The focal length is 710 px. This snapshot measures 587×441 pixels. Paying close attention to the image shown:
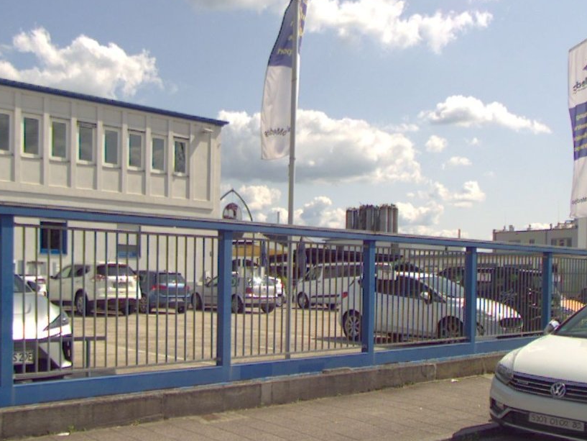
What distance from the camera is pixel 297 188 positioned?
31.4 feet

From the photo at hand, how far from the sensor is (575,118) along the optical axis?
59.2ft

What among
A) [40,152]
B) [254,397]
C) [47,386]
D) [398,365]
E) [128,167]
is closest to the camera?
[47,386]

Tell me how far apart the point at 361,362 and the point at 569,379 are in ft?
11.8

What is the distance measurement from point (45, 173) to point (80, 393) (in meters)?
20.5

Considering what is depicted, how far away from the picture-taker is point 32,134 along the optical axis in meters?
29.0

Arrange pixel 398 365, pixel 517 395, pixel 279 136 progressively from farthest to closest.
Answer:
pixel 279 136 → pixel 398 365 → pixel 517 395

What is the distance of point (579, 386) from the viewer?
6.37m

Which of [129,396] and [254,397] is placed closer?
[129,396]

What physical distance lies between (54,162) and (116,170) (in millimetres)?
2560

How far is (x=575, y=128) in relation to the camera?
1817 centimetres

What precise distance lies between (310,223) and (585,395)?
3698mm

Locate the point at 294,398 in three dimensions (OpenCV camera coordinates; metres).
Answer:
(0.01, 1.95, 7.99)

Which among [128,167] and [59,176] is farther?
[128,167]

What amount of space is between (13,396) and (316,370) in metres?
3.87

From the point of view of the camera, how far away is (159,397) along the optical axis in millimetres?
6736

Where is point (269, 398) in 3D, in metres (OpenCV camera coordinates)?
(-0.27, 1.88, 7.72)

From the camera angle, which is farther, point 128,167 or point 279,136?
point 128,167

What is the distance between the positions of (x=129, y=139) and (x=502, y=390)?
2333cm

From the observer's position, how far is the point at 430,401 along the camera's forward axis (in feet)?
27.0

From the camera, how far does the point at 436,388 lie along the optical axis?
9.17 m

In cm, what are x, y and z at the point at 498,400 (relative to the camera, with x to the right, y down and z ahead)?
(206, 174, 719)

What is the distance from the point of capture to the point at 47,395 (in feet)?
20.6
